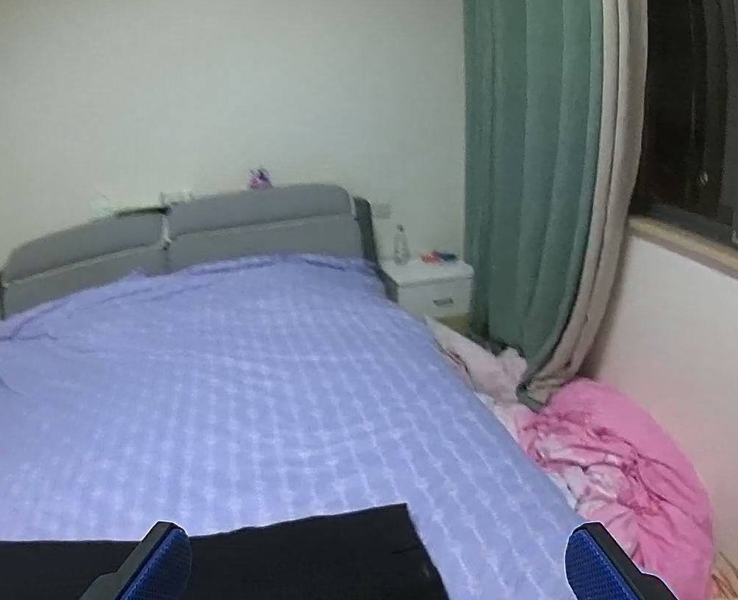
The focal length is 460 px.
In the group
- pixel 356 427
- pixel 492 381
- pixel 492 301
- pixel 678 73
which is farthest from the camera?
pixel 492 301

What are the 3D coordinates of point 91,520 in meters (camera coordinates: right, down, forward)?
(-0.534, 0.387, 0.677)

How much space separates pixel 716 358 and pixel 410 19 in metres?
2.092

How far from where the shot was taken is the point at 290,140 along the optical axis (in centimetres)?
219.2

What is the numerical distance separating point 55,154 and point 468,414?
7.517ft

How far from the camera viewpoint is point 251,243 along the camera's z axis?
197.2cm

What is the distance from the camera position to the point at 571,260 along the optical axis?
4.987 ft

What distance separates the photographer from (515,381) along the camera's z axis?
182.3cm

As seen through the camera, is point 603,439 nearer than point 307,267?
Yes

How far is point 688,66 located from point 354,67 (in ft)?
5.084

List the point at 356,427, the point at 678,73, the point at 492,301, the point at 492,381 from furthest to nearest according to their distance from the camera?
the point at 492,301 → the point at 492,381 → the point at 678,73 → the point at 356,427

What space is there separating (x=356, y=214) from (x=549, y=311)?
0.993 m

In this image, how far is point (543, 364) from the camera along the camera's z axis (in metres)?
1.689

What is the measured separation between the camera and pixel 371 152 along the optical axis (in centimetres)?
229.9

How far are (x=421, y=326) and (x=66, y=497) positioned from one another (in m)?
1.180

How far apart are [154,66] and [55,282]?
1.136 meters

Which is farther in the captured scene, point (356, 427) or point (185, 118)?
point (185, 118)

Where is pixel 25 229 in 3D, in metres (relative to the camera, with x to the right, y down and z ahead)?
(-1.815, -0.474, 1.933)

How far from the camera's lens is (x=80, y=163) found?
1.937 m

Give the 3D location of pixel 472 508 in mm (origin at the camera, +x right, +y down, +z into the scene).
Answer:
(181, 358, 726)

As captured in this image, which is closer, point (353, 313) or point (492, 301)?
point (353, 313)

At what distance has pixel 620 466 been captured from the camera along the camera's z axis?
1192mm

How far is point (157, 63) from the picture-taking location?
6.227 feet
